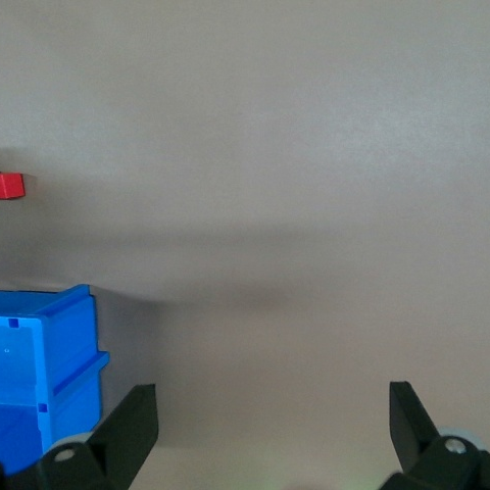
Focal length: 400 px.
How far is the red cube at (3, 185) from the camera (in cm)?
59.2
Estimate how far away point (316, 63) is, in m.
0.55
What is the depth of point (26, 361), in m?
0.67
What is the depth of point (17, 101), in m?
0.59
